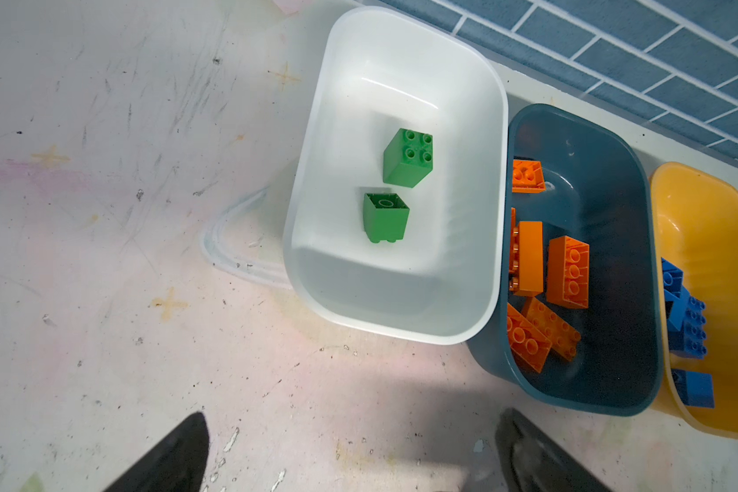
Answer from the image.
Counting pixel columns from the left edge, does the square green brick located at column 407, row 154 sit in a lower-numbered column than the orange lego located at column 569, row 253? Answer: Yes.
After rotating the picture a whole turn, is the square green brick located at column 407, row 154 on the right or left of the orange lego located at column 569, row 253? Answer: Left.
